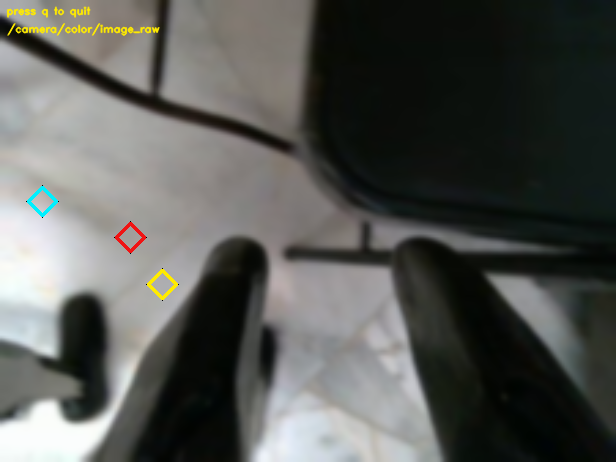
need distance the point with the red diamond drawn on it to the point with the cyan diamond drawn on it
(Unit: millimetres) Approx. 159 millimeters.
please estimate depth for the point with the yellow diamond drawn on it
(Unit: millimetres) Approx. 634 millimeters.
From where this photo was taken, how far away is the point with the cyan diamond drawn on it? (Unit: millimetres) Approx. 640 millimeters.
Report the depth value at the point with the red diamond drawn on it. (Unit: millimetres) Approx. 637 millimeters.
